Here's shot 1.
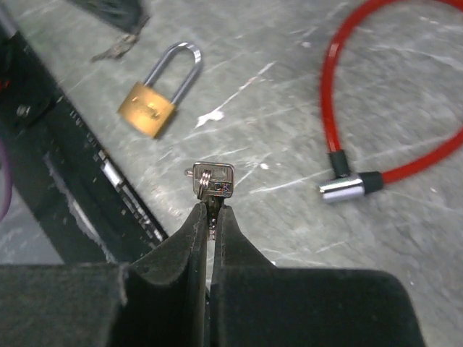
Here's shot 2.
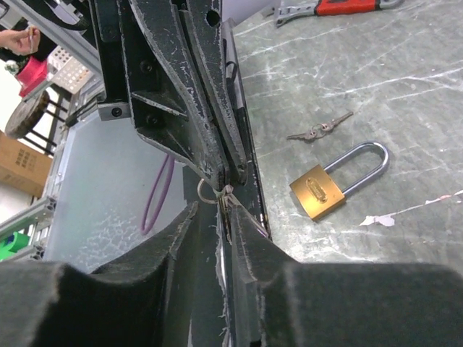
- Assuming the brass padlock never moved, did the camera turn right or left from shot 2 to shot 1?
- right
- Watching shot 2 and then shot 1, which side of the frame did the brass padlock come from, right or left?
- right
